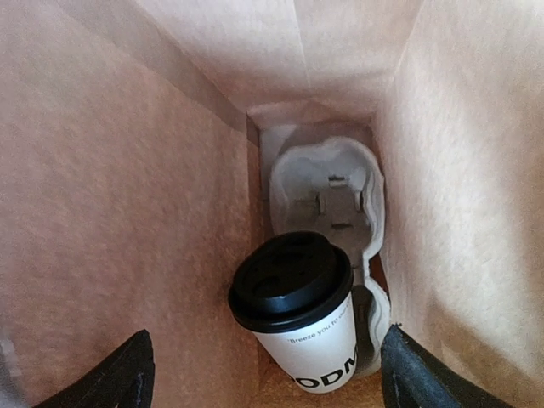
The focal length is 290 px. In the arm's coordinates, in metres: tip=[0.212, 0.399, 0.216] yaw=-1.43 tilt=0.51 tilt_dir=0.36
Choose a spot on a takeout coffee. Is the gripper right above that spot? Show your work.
Takeout coffee: pixel (297, 315)
Where the gripper would land: (281, 296)
Offset right in the picture ~ 0.009 m
Offset up in the picture ~ -0.011 m
Picture right, in the arm's axes = (cos(yaw), sin(yaw)) = (cos(-1.43), sin(-1.43)) = (0.140, -0.990)
Picture up, in the arm's axes = (-sin(yaw), cos(yaw)) = (0.990, 0.140)
Move = offset right * picture right + offset up * picture up = 0.009 * (0.140, -0.990) + (-0.011) * (0.990, 0.140) = (-0.010, -0.010) m
Target = tip + move = (0.212, 0.399) + (-0.010, -0.010) = (0.202, 0.389) m
Length of the move = sqrt((-0.010)**2 + (-0.010)**2) = 0.014 m
Lined up (within 0.02 m)? 0.014 < 0.02, so yes
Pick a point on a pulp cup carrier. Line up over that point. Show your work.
Pulp cup carrier: pixel (327, 200)
Where the gripper would land: (281, 296)
Offset right in the picture ~ 0.036 m
Offset up in the picture ~ 0.060 m
Picture right, in the arm's axes = (cos(yaw), sin(yaw)) = (cos(-1.43), sin(-1.43)) = (0.140, -0.990)
Picture up, in the arm's axes = (-sin(yaw), cos(yaw)) = (0.990, 0.140)
Move = offset right * picture right + offset up * picture up = 0.036 * (0.140, -0.990) + 0.060 * (0.990, 0.140) = (0.064, -0.027) m
Target = tip + move = (0.212, 0.399) + (0.064, -0.027) = (0.276, 0.372) m
Length of the move = sqrt(0.064**2 + (-0.027)**2) = 0.069 m
Lined up before moving (within 0.02 m)? 0.069 >= 0.02, so no
